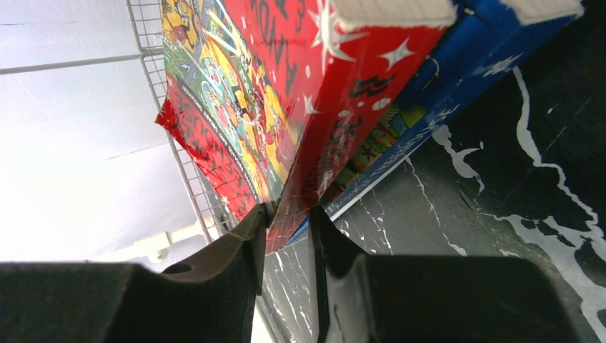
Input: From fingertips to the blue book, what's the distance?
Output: 11.2 cm
